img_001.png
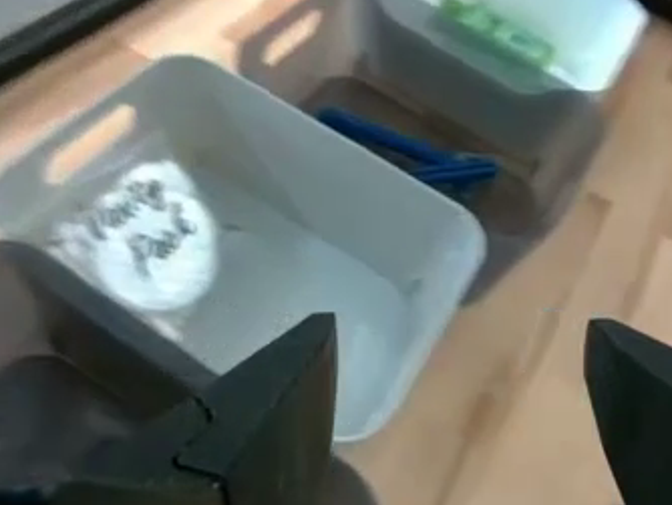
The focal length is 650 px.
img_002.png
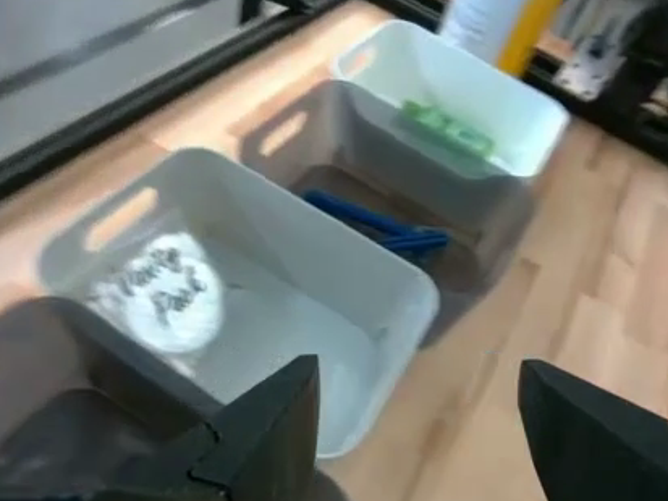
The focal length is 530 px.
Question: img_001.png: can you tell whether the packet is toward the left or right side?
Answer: Left.

